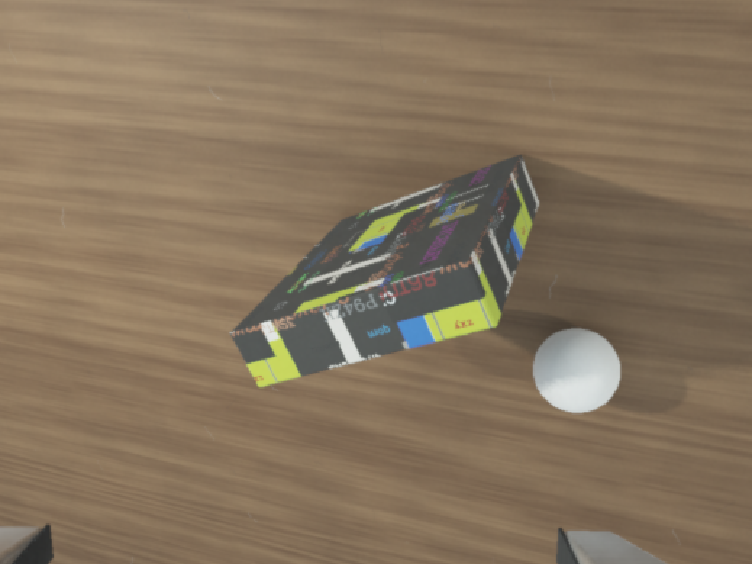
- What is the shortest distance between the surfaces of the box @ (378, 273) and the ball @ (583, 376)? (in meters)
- 0.059m.
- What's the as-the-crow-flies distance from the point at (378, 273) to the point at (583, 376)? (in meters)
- 0.125m.
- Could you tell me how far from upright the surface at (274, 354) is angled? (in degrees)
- 90 degrees.
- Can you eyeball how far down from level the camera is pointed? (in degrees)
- 59 degrees.
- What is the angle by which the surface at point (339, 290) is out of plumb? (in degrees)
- 0 degrees.
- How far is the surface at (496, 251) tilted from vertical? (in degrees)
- 0 degrees.
